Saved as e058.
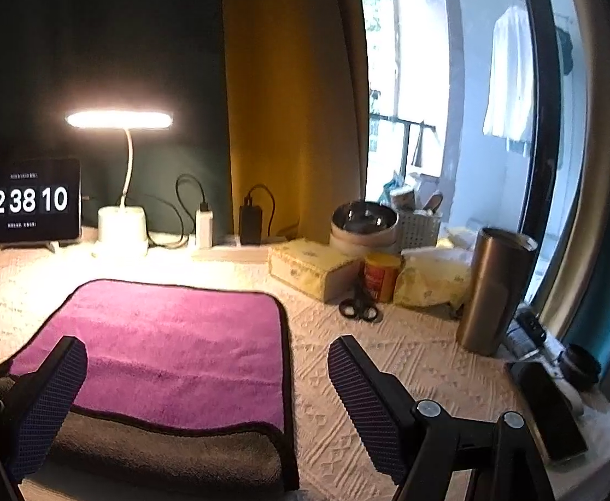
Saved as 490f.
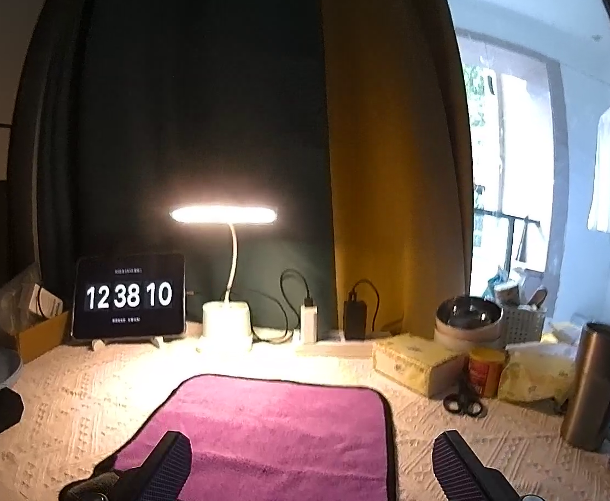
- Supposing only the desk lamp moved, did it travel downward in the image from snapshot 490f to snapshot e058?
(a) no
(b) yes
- (a) no
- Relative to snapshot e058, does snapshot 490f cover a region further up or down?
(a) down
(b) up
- (b) up
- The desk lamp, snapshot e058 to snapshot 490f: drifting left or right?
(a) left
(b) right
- (b) right
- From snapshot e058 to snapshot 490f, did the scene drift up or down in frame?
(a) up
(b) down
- (b) down
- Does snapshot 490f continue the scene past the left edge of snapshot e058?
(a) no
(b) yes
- (b) yes
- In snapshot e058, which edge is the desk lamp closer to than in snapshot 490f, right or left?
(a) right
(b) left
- (b) left
